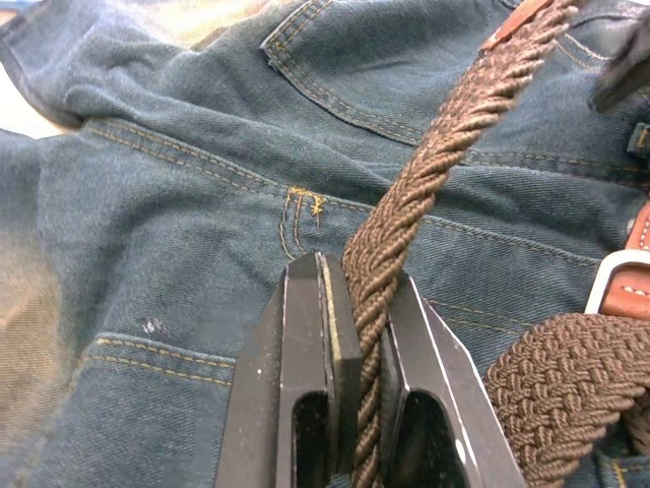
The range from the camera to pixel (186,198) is 17.0 cm.
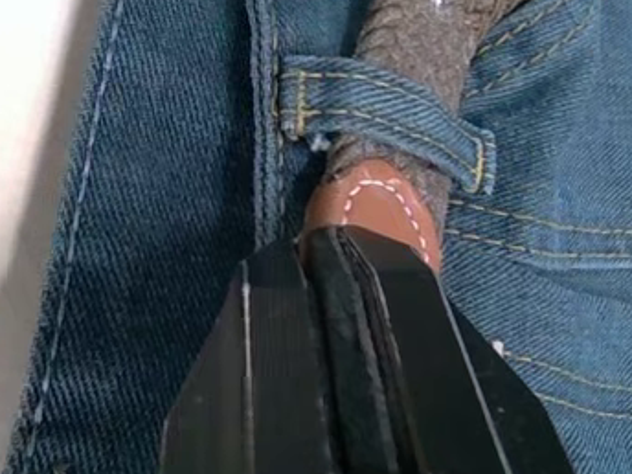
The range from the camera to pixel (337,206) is 10.1 cm.
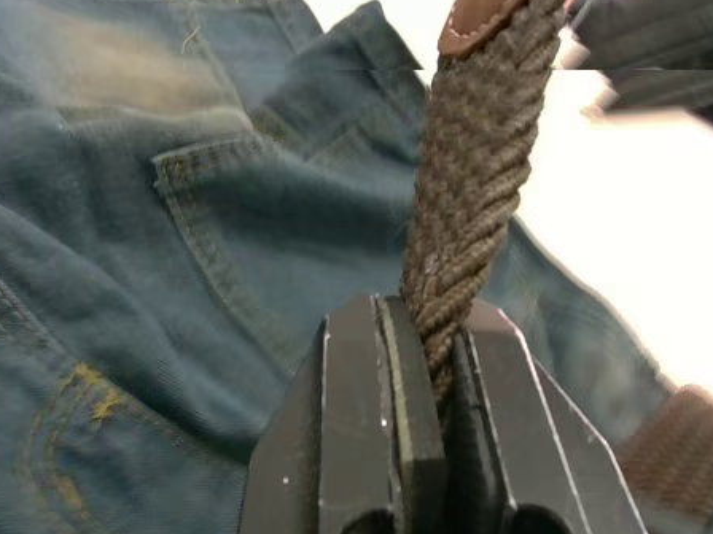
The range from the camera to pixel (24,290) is 18.8 cm.
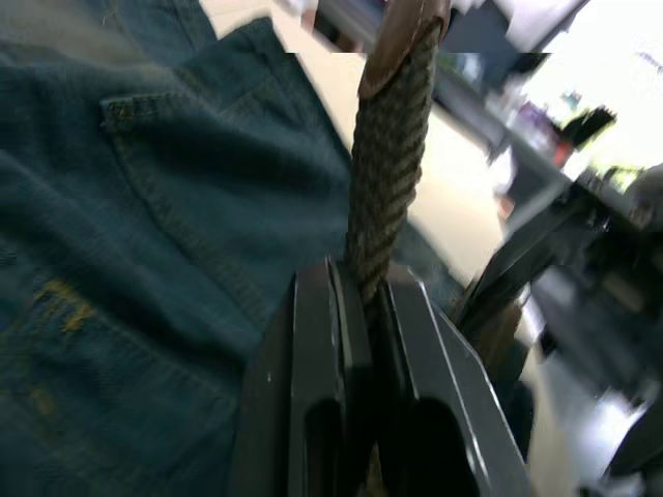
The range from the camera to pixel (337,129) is 29.4 cm.
